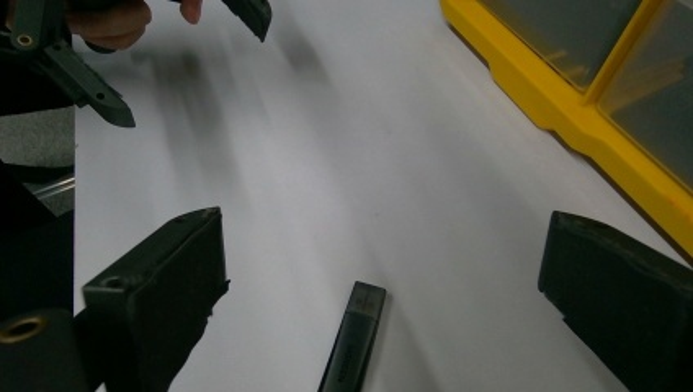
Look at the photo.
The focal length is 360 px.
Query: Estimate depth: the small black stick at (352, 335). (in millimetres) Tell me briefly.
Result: The small black stick at (352, 335) appears at a camera distance of 161 millimetres.
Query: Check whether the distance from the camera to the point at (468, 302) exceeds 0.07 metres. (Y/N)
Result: Y
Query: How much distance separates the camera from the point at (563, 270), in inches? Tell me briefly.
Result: Seen from the camera, the point at (563, 270) lies at a depth of 3.2 inches.
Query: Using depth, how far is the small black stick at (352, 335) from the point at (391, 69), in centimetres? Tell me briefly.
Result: distance from the small black stick at (352, 335) to the point at (391, 69) is roughly 18.7 centimetres
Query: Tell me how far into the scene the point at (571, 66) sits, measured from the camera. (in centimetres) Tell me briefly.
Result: The point at (571, 66) sits 19.5 centimetres from the camera.
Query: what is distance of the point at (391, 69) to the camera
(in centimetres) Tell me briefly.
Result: The camera sees the point at (391, 69) at a depth of 26.0 centimetres.
